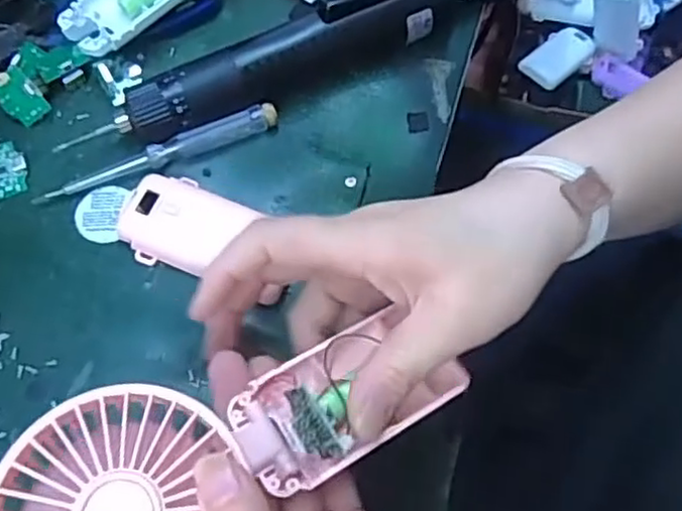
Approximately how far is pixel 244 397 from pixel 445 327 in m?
0.082

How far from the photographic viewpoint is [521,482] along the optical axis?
375 millimetres

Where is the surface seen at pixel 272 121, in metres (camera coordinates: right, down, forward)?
(-0.040, -0.078, 0.387)

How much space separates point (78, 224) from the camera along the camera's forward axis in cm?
36.2

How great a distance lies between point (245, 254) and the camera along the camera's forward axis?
0.883 feet

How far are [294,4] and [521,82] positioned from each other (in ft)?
1.316

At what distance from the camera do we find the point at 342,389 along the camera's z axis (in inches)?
11.09

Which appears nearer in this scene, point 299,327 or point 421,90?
point 299,327

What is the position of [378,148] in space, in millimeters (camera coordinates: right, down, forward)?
(21, -62, 391)

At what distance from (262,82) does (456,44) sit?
0.413ft

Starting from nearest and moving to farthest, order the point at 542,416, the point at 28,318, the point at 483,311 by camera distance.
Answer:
the point at 483,311 < the point at 28,318 < the point at 542,416

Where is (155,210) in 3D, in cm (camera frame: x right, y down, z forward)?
(-9.7, -2.4, 35.1)

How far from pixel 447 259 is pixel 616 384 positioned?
106mm

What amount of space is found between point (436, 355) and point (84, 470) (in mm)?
131

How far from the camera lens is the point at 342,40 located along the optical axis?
0.380m

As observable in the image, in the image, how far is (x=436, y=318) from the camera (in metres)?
0.268

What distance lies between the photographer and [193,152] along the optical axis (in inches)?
14.89

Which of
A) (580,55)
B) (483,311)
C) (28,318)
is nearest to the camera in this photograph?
(483,311)

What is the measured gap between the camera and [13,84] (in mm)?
370

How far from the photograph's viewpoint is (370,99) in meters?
0.400

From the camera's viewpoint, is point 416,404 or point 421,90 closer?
point 416,404

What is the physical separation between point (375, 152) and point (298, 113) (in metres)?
0.052
